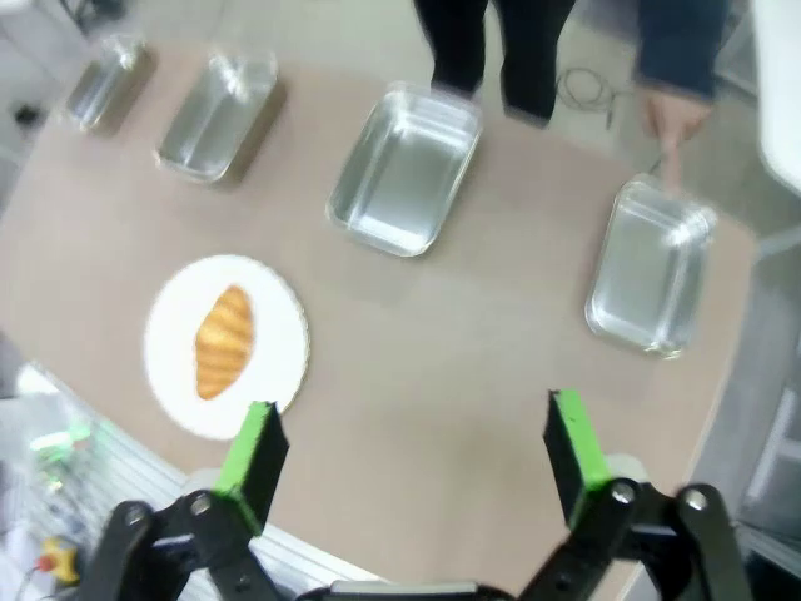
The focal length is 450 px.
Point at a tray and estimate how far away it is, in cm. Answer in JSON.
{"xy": [402, 175], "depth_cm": 53.2}
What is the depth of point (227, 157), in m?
0.552
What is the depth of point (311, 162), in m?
0.547
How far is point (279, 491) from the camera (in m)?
0.506
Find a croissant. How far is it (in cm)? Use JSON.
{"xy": [223, 341], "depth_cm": 48.7}
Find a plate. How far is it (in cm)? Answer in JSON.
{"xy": [270, 376], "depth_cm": 50.7}
